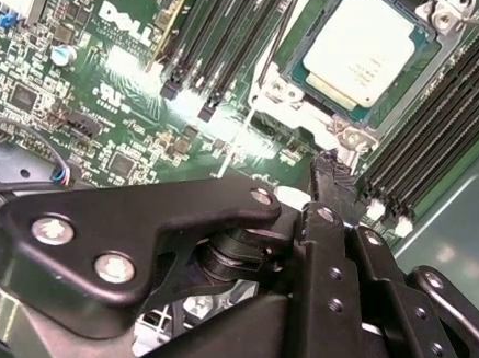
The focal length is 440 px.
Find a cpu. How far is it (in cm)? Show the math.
Location: (364, 48)
Edges: (327, 95), (390, 7)
Apparent size = √((390 − 327)² + (95 − 7)²) = 108 px
Real size ≈ 4.9 cm
Distance from the camera = focal length × real size ÷ apparent size = 440 × 4.9 ÷ 108 = 20.0 cm
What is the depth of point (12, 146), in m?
0.252
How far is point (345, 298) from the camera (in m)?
0.091
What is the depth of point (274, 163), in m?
0.243
